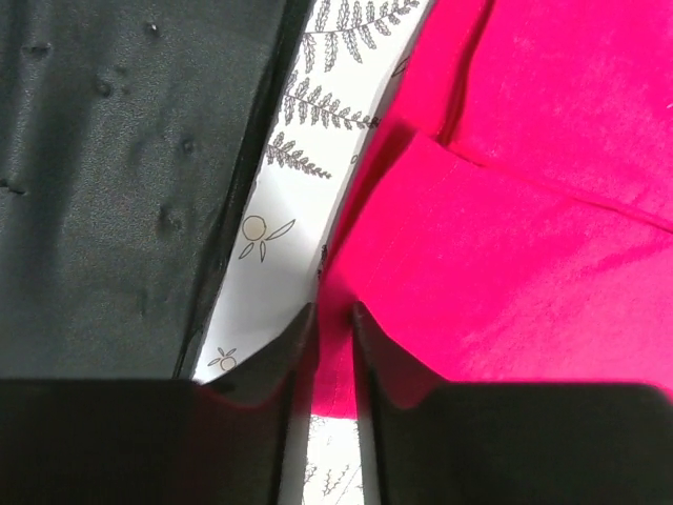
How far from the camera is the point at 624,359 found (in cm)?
19.8

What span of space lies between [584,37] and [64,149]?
0.171m

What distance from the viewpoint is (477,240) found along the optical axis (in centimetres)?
15.3

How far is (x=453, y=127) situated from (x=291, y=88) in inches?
2.11

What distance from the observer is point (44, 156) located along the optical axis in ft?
0.384

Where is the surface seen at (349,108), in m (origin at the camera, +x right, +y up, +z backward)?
(0.004, 0.048, -0.134)

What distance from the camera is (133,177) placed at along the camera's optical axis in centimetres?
12.4

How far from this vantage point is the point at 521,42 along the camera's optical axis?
0.134 meters

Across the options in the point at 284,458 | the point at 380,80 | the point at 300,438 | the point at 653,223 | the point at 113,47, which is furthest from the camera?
the point at 653,223

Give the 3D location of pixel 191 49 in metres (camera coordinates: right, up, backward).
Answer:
(-0.042, 0.060, -0.118)

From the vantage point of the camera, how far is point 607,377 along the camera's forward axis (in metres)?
0.199

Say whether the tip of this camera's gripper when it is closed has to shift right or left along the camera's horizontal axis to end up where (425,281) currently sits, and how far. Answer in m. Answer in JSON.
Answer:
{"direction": "right", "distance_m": 0.034}

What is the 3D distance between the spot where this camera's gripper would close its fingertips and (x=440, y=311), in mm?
42

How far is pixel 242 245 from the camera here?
13.9 cm

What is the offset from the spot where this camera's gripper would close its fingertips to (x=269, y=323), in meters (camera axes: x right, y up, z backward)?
(-0.023, -0.005, -0.001)

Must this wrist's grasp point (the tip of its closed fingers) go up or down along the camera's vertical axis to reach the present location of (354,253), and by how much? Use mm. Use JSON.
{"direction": "up", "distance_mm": 21}

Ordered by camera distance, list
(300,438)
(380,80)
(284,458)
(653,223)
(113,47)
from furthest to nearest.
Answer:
(653,223) > (380,80) > (113,47) > (300,438) > (284,458)

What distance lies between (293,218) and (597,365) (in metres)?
0.163

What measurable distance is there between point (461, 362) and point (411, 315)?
36 millimetres

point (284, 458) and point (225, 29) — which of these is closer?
point (284, 458)

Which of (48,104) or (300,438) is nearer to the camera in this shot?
(300,438)

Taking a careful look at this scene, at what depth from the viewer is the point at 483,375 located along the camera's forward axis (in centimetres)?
17.8

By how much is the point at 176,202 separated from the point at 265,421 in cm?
10.0

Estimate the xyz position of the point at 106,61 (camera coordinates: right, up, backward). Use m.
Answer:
(-0.064, 0.054, -0.114)

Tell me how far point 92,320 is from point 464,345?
0.138 m

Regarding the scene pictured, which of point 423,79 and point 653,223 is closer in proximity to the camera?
point 423,79

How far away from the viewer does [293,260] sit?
14.5cm
